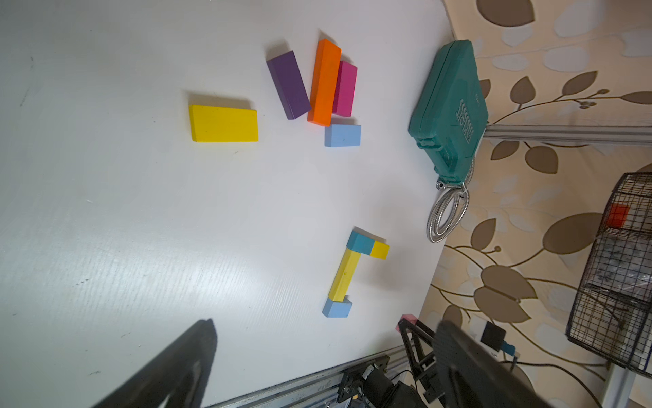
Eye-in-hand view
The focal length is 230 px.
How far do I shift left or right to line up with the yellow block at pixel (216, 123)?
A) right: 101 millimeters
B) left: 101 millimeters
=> B) left: 101 millimeters
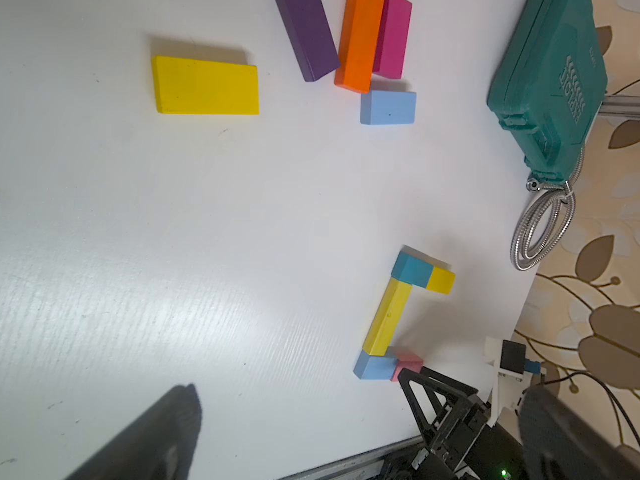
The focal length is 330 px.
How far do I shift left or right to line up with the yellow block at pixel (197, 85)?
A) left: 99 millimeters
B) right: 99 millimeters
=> A) left: 99 millimeters
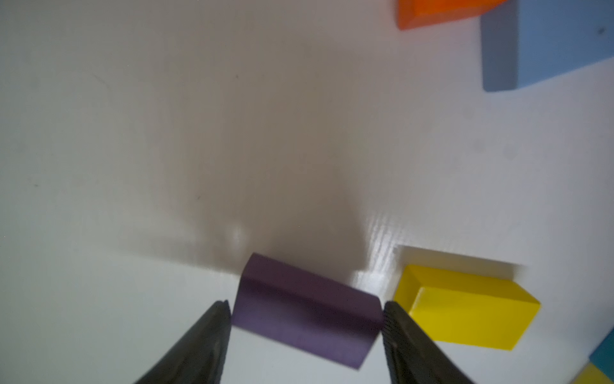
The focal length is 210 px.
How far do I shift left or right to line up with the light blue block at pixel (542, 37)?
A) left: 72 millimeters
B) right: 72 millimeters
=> B) right: 72 millimeters
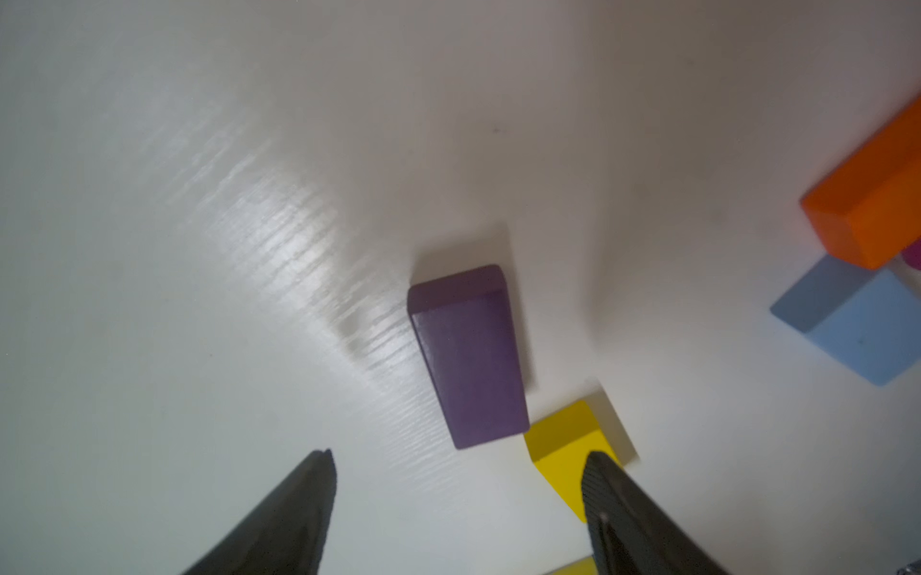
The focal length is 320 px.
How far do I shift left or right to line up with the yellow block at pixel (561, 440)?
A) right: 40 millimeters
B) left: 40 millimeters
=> A) right: 40 millimeters
